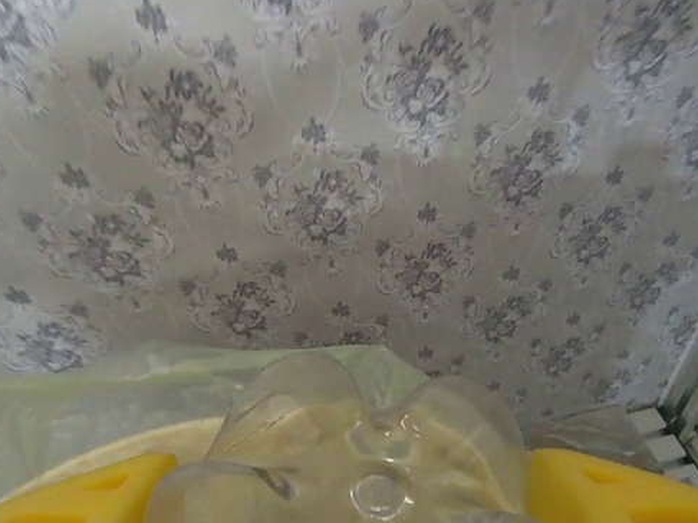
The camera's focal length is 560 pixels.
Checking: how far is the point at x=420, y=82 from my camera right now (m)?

Estimated at 0.269 m.

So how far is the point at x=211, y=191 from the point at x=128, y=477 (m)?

Roughly 0.218 m in a straight line.

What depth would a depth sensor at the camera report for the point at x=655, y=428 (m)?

Depth: 0.516 m.

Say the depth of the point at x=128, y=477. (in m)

Estimated at 0.081 m.

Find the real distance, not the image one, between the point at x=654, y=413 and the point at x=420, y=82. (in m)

~0.433 m

